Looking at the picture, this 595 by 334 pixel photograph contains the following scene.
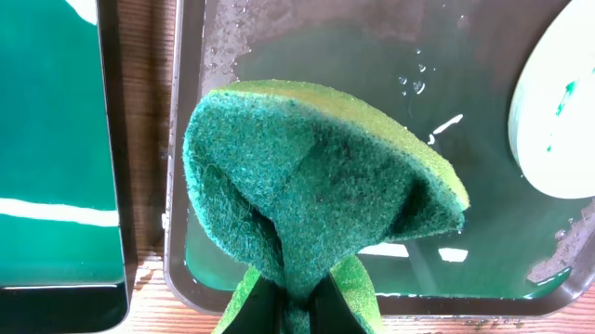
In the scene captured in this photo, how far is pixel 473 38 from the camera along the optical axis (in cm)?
20.1

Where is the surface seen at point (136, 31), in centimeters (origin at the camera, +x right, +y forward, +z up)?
(-9.2, 17.1, 7.8)

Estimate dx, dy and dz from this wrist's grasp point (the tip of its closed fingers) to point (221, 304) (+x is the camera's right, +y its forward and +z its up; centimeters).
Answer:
(-6.1, 14.8, -7.7)

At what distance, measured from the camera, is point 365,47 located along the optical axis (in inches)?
7.60

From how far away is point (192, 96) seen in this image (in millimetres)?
187

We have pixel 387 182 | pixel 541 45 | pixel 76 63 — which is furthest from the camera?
pixel 541 45

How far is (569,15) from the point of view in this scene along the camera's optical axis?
0.196 meters

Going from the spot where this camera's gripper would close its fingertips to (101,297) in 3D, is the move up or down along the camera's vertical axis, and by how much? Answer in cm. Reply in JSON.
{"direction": "down", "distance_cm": 6.1}

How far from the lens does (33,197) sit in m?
0.195

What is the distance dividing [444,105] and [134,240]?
0.245 meters

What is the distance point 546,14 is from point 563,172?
123 millimetres

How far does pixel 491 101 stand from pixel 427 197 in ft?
0.657

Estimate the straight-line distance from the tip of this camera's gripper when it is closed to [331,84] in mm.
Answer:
138

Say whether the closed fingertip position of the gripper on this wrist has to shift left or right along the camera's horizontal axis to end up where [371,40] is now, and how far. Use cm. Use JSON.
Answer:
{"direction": "right", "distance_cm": 4.8}

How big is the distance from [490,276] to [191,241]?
0.281 m

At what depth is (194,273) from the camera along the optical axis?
9.35 inches

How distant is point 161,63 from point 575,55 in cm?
27.0

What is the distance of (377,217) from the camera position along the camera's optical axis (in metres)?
0.069

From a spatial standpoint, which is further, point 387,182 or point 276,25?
point 276,25

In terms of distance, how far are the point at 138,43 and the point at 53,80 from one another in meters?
0.053

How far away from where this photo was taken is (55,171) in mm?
191

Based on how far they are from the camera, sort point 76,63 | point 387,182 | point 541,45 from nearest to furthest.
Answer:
point 387,182 → point 76,63 → point 541,45

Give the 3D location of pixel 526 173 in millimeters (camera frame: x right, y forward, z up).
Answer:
(183, 239, -5)

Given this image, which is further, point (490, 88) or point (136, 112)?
point (490, 88)

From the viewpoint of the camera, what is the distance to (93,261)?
219 millimetres

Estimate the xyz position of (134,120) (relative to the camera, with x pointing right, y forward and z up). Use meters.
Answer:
(-0.103, 0.188, 0.030)

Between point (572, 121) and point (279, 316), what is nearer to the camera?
point (279, 316)
